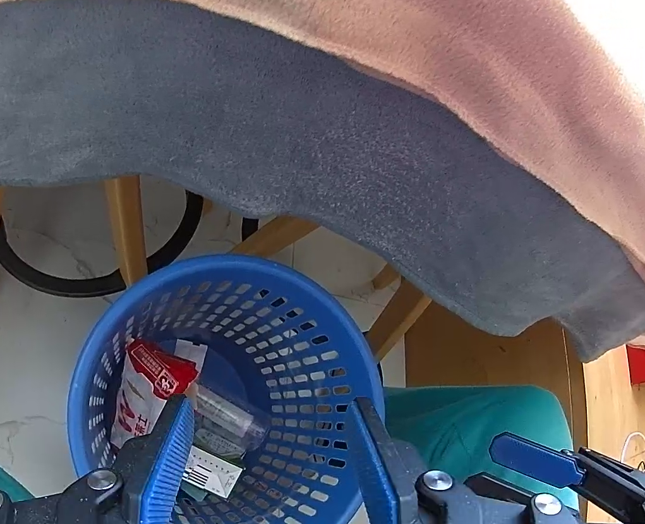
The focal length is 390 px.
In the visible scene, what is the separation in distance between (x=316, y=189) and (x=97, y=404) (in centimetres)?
23.8

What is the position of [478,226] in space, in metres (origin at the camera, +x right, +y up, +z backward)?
(0.099, 0.024, -0.232)

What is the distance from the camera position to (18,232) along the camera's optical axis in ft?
1.756

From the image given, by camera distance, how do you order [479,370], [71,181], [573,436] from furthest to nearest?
[479,370] → [573,436] → [71,181]

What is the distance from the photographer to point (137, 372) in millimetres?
314

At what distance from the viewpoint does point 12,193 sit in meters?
0.549

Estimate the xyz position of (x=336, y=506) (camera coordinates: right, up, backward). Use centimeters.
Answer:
(1.8, -20.0, -27.7)

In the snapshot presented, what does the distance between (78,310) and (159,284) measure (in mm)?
426

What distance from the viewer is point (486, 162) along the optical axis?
0.187 metres

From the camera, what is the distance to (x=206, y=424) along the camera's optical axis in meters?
0.434

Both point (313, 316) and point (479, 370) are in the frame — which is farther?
point (479, 370)

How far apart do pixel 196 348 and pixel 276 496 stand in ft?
0.744

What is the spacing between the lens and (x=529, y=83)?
0.130 metres

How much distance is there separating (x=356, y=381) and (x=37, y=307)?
541 mm

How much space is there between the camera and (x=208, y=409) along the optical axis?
442 millimetres

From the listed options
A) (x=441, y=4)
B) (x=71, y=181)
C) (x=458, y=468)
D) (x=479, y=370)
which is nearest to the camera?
(x=441, y=4)

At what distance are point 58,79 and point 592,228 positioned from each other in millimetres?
309

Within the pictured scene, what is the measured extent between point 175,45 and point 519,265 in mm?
243

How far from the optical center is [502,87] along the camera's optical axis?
0.441 ft

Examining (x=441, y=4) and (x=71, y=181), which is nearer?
(x=441, y=4)

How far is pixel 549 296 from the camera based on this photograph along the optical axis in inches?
11.01

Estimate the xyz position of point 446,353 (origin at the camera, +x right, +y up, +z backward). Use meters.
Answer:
(0.263, -0.184, -0.773)

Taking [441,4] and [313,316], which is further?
[313,316]
